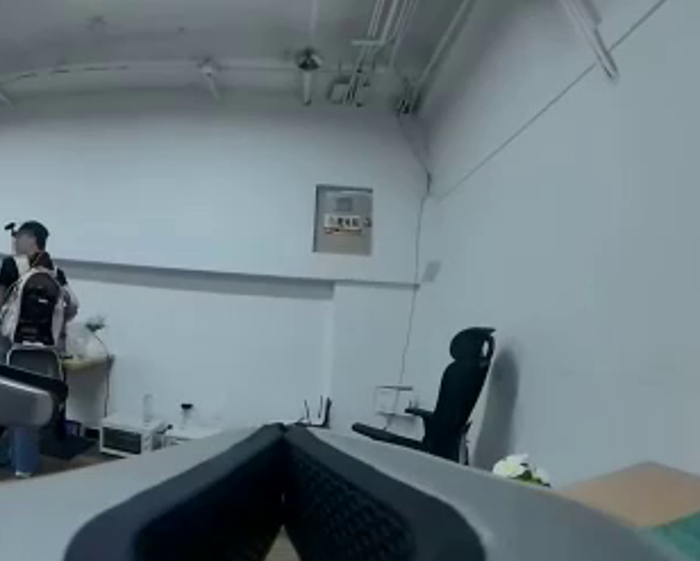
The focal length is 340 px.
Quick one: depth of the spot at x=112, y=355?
7.2 ft

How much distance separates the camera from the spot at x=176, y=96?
7.7 ft

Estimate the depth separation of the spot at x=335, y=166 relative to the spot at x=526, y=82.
3.5 ft

